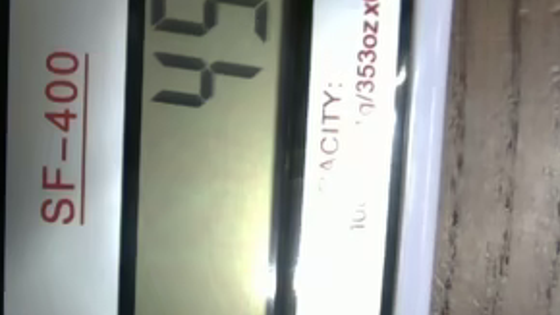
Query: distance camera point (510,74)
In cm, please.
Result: 11.1
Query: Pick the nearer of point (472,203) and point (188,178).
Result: point (188,178)
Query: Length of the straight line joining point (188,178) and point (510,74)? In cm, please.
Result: 5.6
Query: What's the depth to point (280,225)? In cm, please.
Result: 9.0
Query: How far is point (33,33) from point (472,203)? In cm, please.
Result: 7.3
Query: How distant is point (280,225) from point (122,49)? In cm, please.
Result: 3.3
